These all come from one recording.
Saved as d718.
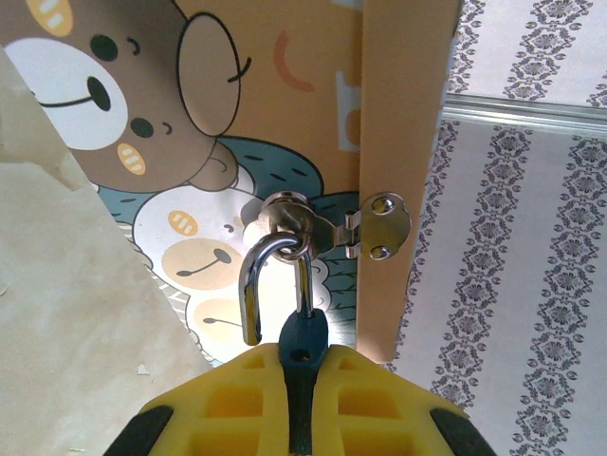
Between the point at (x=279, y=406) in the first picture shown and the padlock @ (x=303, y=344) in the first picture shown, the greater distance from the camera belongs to the padlock @ (x=303, y=344) in the first picture shown.
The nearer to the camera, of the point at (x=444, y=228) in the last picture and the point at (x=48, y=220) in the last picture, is the point at (x=48, y=220) in the last picture.
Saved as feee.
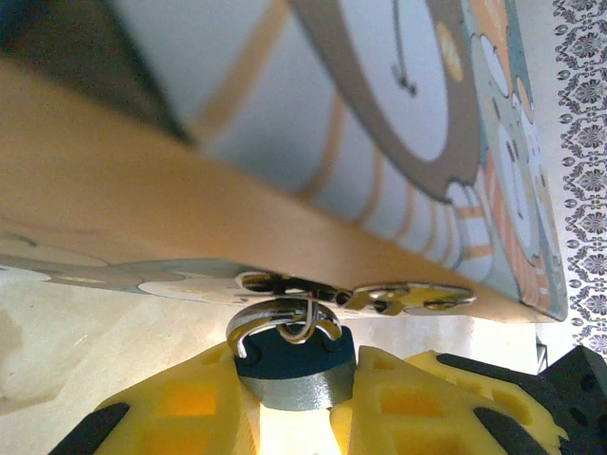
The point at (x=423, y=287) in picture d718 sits 69.3 centimeters from the camera.
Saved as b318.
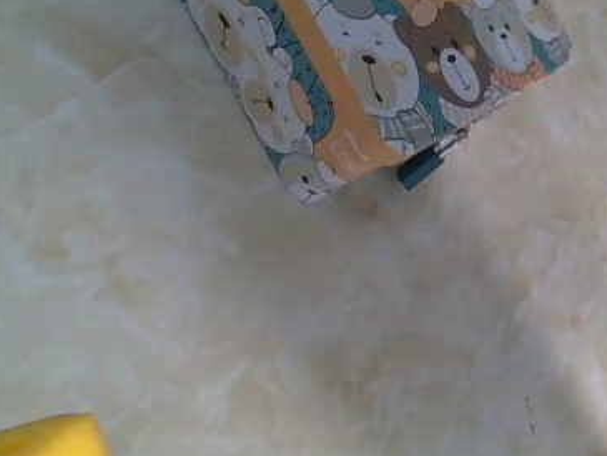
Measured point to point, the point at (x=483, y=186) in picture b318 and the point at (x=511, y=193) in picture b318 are 2.6 centimeters apart.
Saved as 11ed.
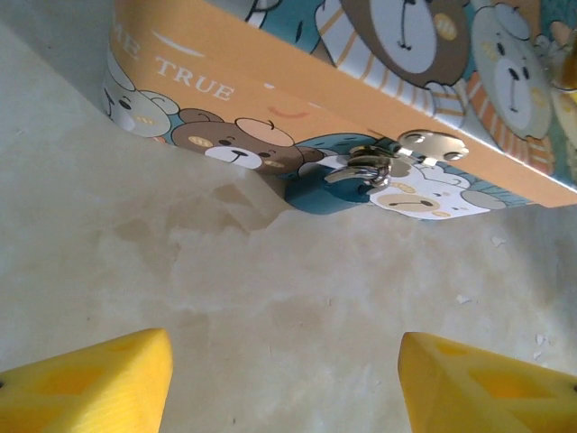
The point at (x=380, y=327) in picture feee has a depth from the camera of 20.1 centimeters.
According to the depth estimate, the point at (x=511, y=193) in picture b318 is 40.3 centimeters from the camera.
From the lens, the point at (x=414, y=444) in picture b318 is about 31.0 centimeters away.
